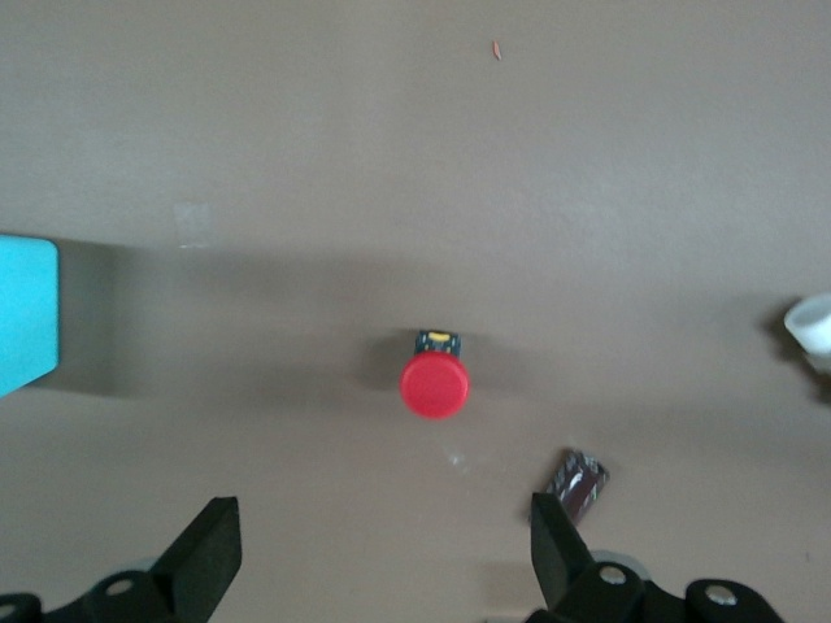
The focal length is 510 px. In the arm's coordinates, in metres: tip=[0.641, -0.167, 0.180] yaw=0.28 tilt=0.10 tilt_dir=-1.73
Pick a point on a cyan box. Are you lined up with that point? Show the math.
Cyan box: pixel (26, 312)
Where the gripper would land: (409, 394)
Offset right in the picture ≈ -0.249 m
Offset up in the picture ≈ 0.042 m
Picture right, in the arm's axes = (cos(yaw), sin(yaw)) = (cos(0.28), sin(0.28)) = (0.961, 0.276)
Picture up, in the arm's axes = (-sin(yaw), cos(yaw)) = (-0.276, 0.961)
Move = offset right · picture right + offset up · picture up = -0.249 · (0.961, 0.276) + 0.042 · (-0.276, 0.961) = (-0.251, -0.028) m
New position = tip + move = (0.641, -0.167) + (-0.251, -0.028) = (0.390, -0.195) m
Length of the move = √((-0.251)² + (-0.028)²) = 0.253 m
Lined up (within 0.02 m)? 0.253 ≥ 0.02, so no
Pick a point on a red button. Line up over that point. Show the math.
Red button: pixel (433, 384)
Where the gripper would land: (409, 394)
Offset right in the picture ≈ 0.013 m
Offset up in the picture ≈ 0.006 m
Picture right, in the arm's axes = (cos(yaw), sin(yaw)) = (cos(0.28), sin(0.28)) = (0.961, 0.276)
Picture up, in the arm's axes = (-sin(yaw), cos(yaw)) = (-0.276, 0.961)
Move = offset right · picture right + offset up · picture up = 0.013 · (0.961, 0.276) + 0.006 · (-0.276, 0.961) = (0.011, 0.009) m
New position = tip + move = (0.641, -0.167) + (0.011, 0.009) = (0.652, -0.158) m
Length of the move = √(0.011² + 0.009²) = 0.014 m
Already lined up (within 0.02 m)? 0.014 < 0.02, so yes
